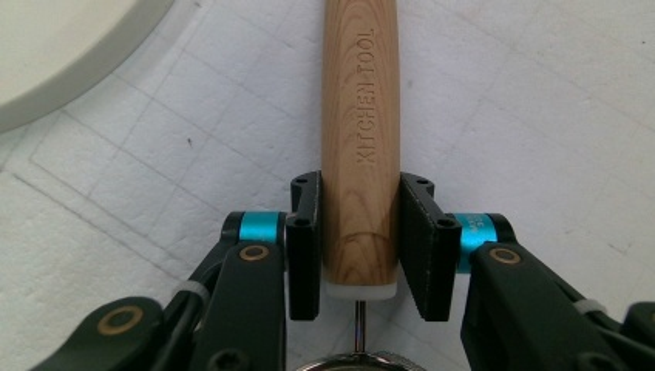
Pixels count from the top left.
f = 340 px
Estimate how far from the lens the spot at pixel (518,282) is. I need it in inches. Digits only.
2.4

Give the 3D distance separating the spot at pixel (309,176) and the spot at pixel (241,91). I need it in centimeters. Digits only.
4.3

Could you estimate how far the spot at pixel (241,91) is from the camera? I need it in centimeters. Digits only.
11.1

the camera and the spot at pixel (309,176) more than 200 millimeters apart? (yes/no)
no

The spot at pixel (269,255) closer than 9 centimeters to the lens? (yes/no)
yes

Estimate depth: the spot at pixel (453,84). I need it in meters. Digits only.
0.111

